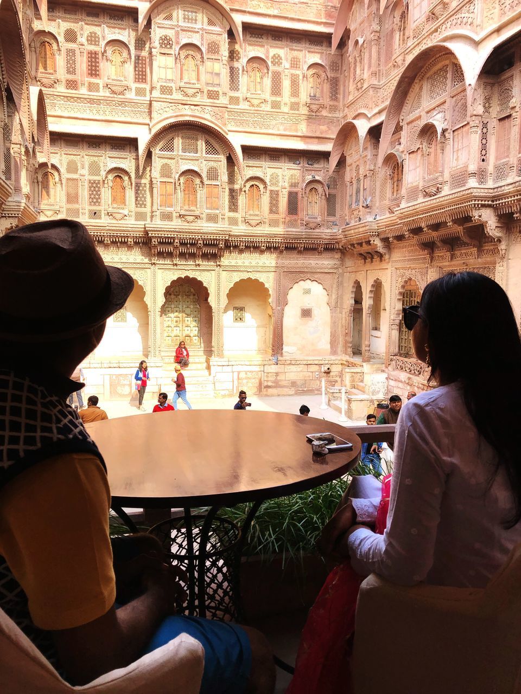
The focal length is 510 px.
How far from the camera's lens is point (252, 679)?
1.47m

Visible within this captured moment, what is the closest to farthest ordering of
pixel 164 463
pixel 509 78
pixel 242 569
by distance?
pixel 164 463 → pixel 242 569 → pixel 509 78

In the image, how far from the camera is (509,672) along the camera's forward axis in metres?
1.27

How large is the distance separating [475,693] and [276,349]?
16.0 m

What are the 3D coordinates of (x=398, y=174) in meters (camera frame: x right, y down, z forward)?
(3.65, -4.57, 13.58)

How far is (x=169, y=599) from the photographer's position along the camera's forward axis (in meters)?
1.45

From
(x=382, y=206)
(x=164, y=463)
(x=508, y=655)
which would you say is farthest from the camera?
(x=382, y=206)

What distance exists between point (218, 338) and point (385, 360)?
212 inches

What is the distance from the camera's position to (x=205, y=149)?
1631 cm

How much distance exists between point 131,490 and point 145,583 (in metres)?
0.38

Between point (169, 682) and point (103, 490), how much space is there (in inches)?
17.0

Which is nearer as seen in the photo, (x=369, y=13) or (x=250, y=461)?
(x=250, y=461)

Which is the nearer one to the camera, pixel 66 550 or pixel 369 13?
pixel 66 550

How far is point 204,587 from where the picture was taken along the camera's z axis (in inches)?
87.1

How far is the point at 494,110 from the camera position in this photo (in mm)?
9789

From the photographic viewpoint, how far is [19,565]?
3.43 feet

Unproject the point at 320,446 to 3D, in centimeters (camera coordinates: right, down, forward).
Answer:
(25, 42, 217)

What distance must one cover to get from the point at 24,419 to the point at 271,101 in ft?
58.0

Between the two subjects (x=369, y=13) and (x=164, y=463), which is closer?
(x=164, y=463)

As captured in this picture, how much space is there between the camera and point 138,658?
1.23 metres

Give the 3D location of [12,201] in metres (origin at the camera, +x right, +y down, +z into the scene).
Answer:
(-5.03, -2.95, 10.39)

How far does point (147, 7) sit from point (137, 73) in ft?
5.88

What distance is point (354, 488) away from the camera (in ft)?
6.98
